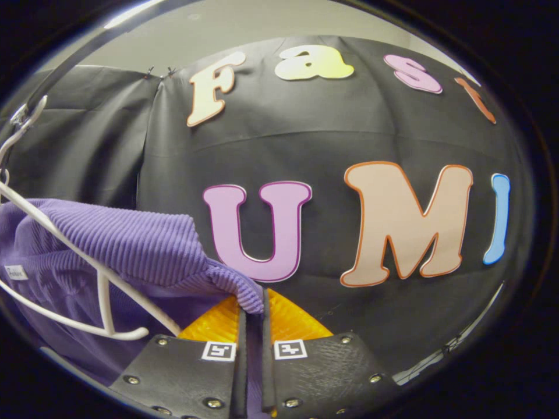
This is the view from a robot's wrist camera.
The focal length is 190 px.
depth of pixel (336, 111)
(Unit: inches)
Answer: 14.8
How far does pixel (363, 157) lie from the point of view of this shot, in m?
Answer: 0.355
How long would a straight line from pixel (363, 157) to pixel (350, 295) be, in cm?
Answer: 34.9
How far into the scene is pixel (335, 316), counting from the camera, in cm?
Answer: 37.9
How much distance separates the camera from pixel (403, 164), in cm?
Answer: 32.4
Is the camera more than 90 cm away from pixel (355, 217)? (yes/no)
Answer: no
